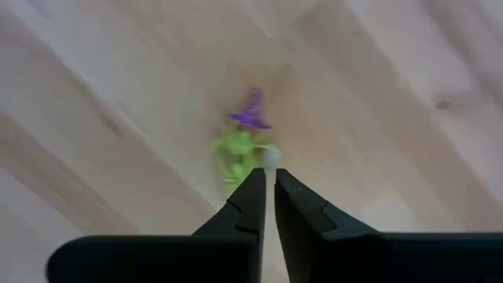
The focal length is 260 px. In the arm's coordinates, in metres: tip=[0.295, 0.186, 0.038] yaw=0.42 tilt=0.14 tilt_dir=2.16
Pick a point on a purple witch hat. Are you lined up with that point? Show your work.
Purple witch hat: pixel (248, 117)
Spot straight below the gripper: (270, 156)
Error right in the image ≈ -0.014 m
Error up in the image ≈ 0.024 m
Image right, in the arm's axes = (cos(yaw), sin(yaw)) = (cos(0.42), sin(0.42)) = (0.913, 0.408)
Image up, in the arm's axes = (-sin(yaw), cos(yaw)) = (-0.408, 0.913)
Move = error right · image right + error up · image up = -0.014 · (0.913, 0.408) + 0.024 · (-0.408, 0.913) = (-0.023, 0.016) m
Goal = tip + move = (0.295, 0.186) + (-0.023, 0.016) = (0.272, 0.202) m
Distance to move = √((-0.023)² + 0.016²) = 0.028 m
Lined up (within 0.02 m)? 0.028 ≥ 0.02, so no
